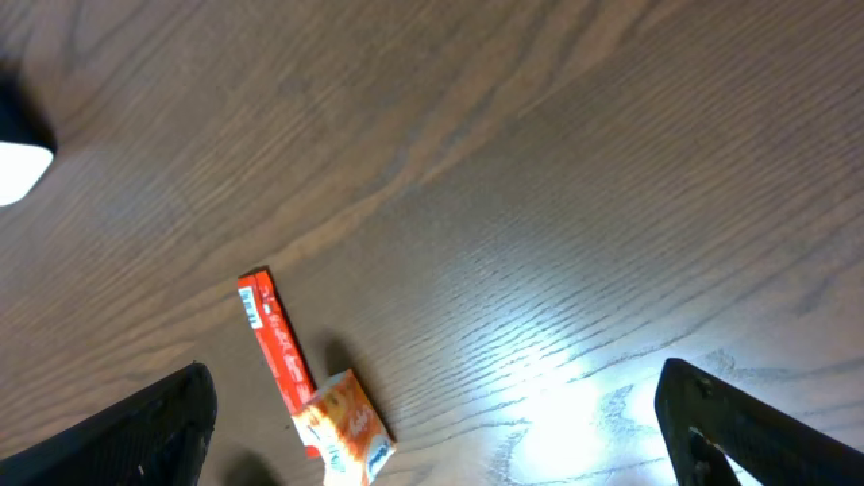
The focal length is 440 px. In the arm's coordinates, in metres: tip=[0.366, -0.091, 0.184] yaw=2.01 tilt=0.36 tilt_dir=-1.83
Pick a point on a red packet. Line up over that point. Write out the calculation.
Red packet: at (267, 319)
Where the gripper would land: (515, 238)
Offset right in the picture ≈ -0.183 m
Offset up in the picture ≈ -0.073 m
Picture right, in the arm's axes = (cos(yaw), sin(yaw)) = (cos(2.01), sin(2.01)) = (-0.425, 0.905)
Picture up, in the arm's axes = (-sin(yaw), cos(yaw)) = (-0.905, -0.425)
Move = offset right · picture right + offset up · picture up = -0.183 · (-0.425, 0.905) + (-0.073) · (-0.905, -0.425) = (0.144, -0.135) m
New position = tip + move = (0.366, -0.091) + (0.144, -0.135) = (0.510, -0.226) m
Distance to move = √(0.144² + (-0.135)²) = 0.197 m
Lined up already (within 0.02 m)? 0.197 ≥ 0.02, so no
